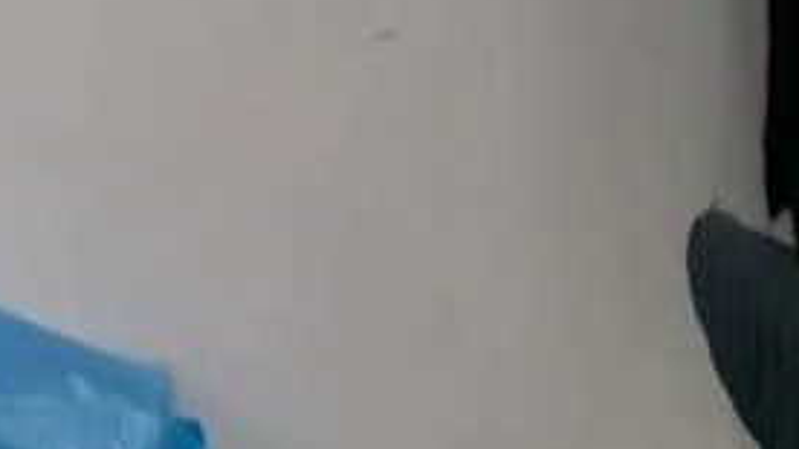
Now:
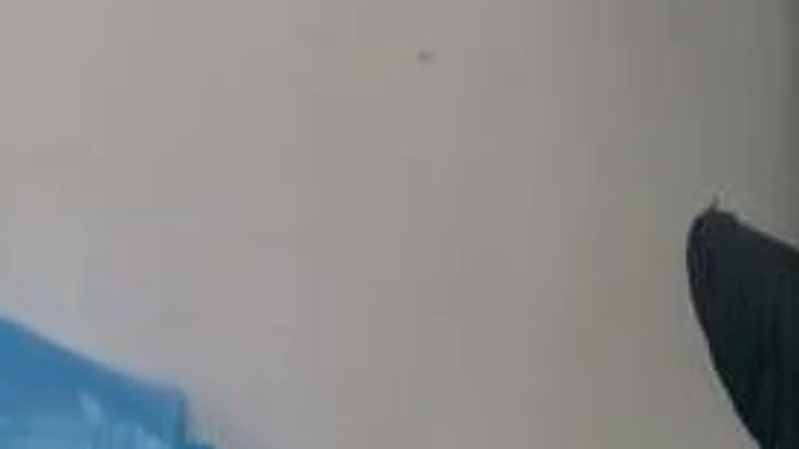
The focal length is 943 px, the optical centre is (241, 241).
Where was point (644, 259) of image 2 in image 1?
[597, 214]
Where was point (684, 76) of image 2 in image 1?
[628, 39]
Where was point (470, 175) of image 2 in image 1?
[431, 144]
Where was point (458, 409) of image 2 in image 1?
[429, 368]
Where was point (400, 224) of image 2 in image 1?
[368, 194]
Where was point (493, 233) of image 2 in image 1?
[455, 198]
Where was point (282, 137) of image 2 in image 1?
[253, 118]
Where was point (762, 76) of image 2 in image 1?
[701, 35]
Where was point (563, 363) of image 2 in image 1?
[525, 318]
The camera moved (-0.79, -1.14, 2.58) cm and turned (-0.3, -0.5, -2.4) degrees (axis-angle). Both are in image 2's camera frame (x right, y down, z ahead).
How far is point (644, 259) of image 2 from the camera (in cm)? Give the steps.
Same point in image 1: (597, 214)
Lens distortion: small
With the camera's turn undone = (597, 214) rotated by (0.3, 0.5, 2.4) degrees = (607, 224)
Disparity in x = 607 − 644 = -37 px
Pixels from centre = 607 − 241 = 366 px
Depth = (focal length × move right − pixels from centre × move ahead) ÷ disparity = (943 × (-0.79) − 366 × 2.58) ÷ (-37) = (-744.97 − 944.28) ÷ (-37) = -1689.25 ÷ (-37) = 45.7 cm
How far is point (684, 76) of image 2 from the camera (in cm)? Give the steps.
Same point in image 1: (628, 39)
Lens distortion: small, but non-square pixels can throw off triangulation
Depth ≈ 42.8 cm
